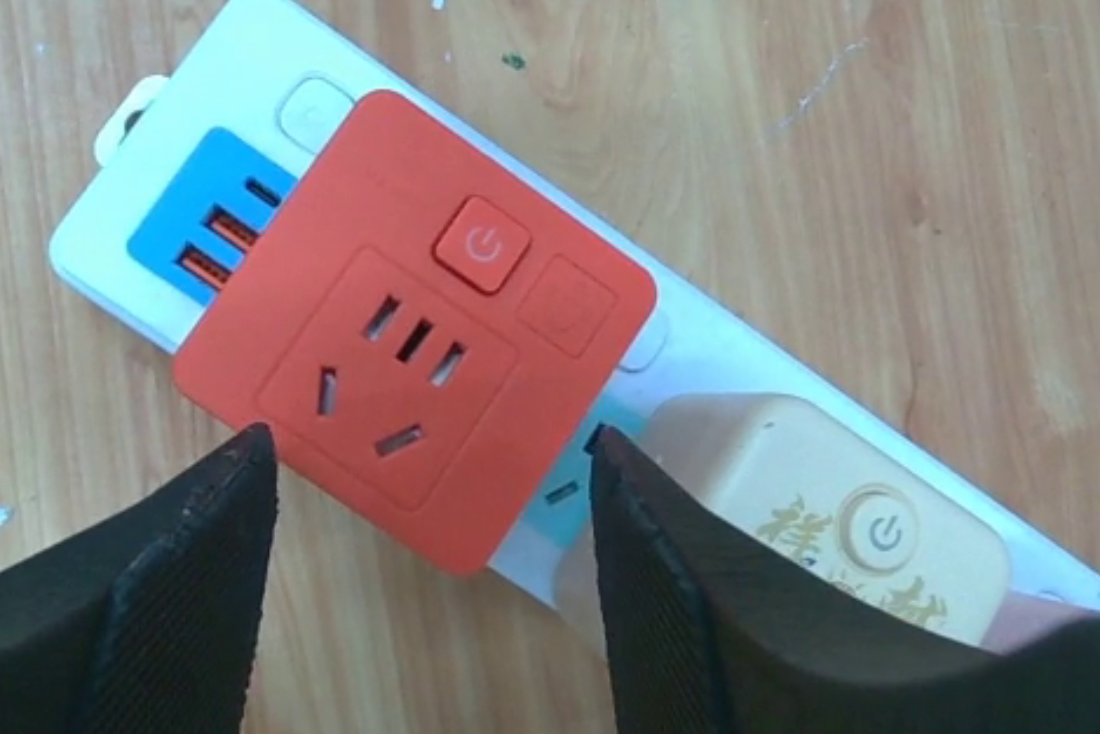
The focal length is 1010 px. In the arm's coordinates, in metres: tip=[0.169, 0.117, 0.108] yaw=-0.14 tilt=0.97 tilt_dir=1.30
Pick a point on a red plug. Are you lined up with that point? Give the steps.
Red plug: at (421, 324)
Going straight down, the gripper lands at: (422, 447)
Error right in the picture ≈ -0.001 m
Error up in the picture ≈ 0.019 m
Picture right, in the arm's axes = (cos(yaw), sin(yaw)) = (cos(-0.14), sin(-0.14)) = (0.990, -0.140)
Picture up, in the arm's axes = (-sin(yaw), cos(yaw)) = (0.140, 0.990)
Move = error right · picture right + error up · picture up = -0.001 · (0.990, -0.140) + 0.019 · (0.140, 0.990) = (0.002, 0.019) m
Goal = tip + move = (0.169, 0.117) + (0.002, 0.019) = (0.171, 0.136) m
Length of the move = √(0.002² + 0.019²) = 0.019 m
Lined up (within 0.02 m)? 0.019 < 0.02, so yes
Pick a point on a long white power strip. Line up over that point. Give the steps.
Long white power strip: at (270, 78)
Going straight down, the gripper lands at: (422, 447)
Error right in the picture ≈ -0.025 m
Error up in the picture ≈ 0.076 m
Picture right, in the arm's axes = (cos(yaw), sin(yaw)) = (cos(-0.14), sin(-0.14)) = (0.990, -0.140)
Picture up, in the arm's axes = (-sin(yaw), cos(yaw)) = (0.140, 0.990)
Move = error right · picture right + error up · picture up = -0.025 · (0.990, -0.140) + 0.076 · (0.140, 0.990) = (-0.014, 0.079) m
Goal = tip + move = (0.169, 0.117) + (-0.014, 0.079) = (0.155, 0.196) m
Length of the move = √((-0.014)² + 0.079²) = 0.080 m
Lined up to begin with (within 0.02 m)? 0.080 ≥ 0.02, so no
